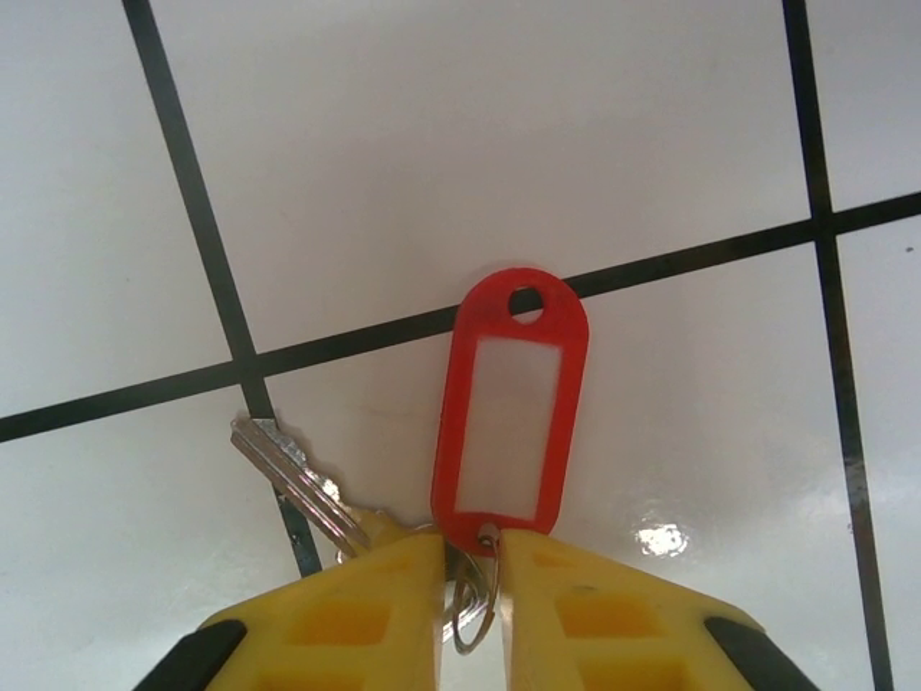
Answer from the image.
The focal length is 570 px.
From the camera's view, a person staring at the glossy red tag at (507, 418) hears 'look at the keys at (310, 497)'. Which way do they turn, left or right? left
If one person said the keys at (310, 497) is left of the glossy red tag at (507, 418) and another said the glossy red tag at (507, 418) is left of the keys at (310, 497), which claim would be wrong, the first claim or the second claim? the second claim
